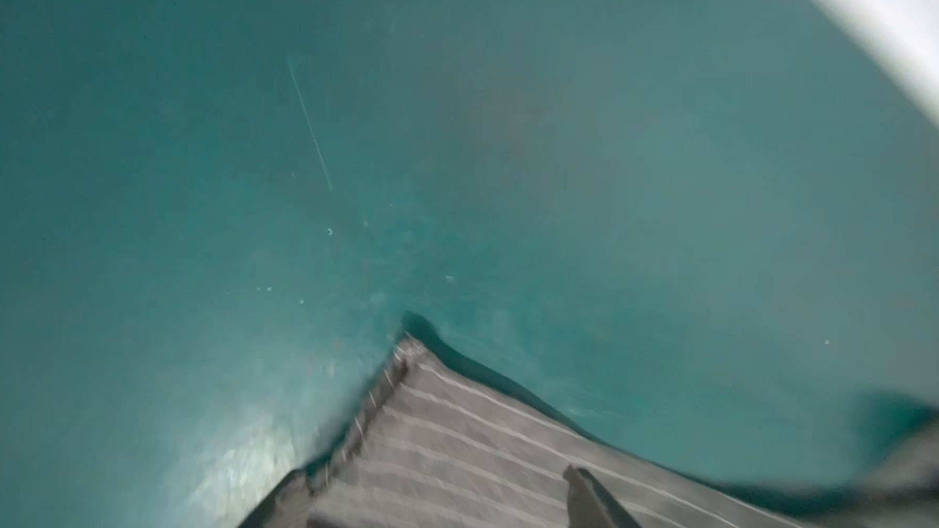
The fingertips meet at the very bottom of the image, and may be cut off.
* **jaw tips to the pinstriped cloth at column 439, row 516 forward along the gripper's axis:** 5cm.
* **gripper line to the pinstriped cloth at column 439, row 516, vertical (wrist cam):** Down 8cm.
